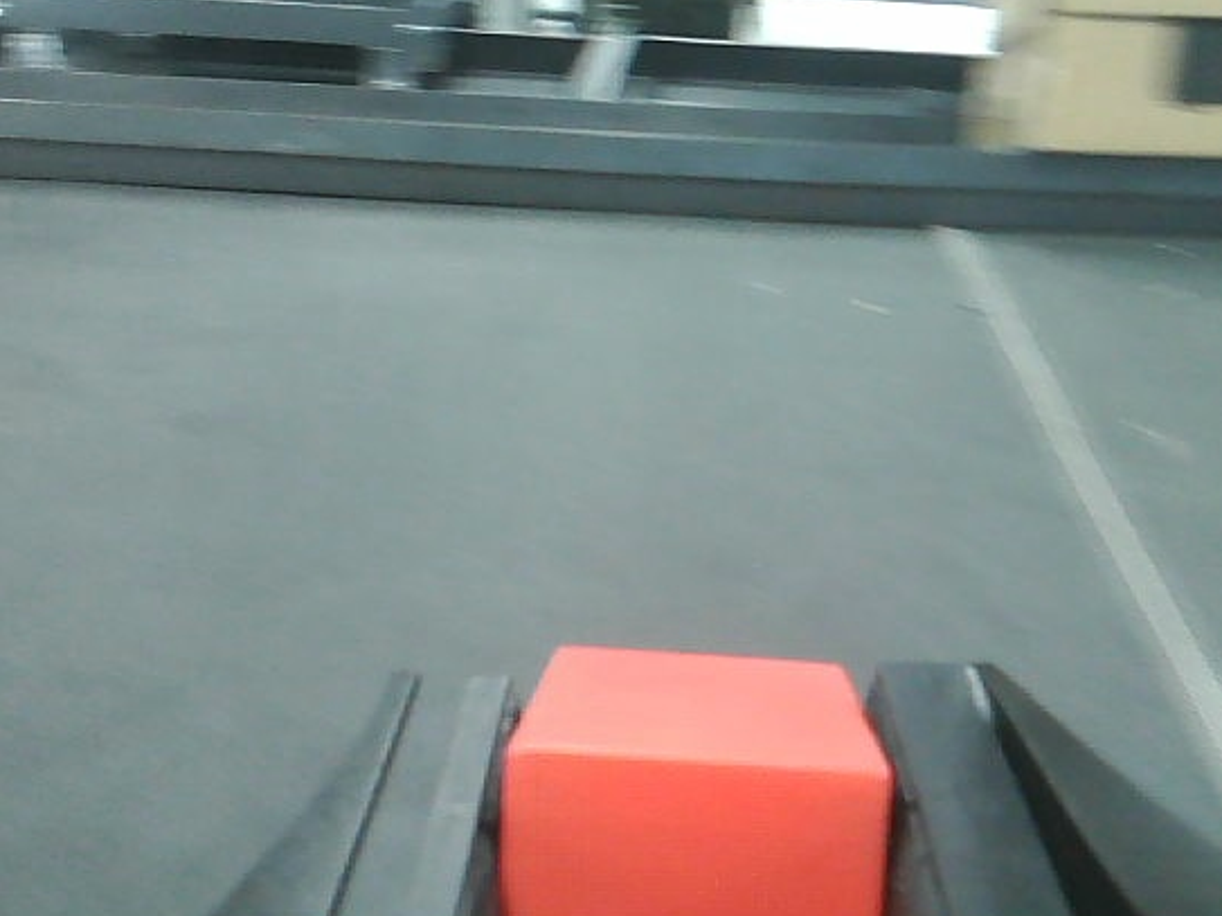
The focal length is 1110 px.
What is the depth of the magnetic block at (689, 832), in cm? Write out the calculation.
Physical size ≈ 3.2 cm
Edge pixels: (502, 832), (885, 832)
Size in the image = 885 - 502 = 383 px
Depth = focal length × physical size / size in the image = 1110 × 3.2 / 383 = 9.3 cm
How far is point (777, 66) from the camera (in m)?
2.050
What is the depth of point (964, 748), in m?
0.096
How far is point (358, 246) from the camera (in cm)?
101.1
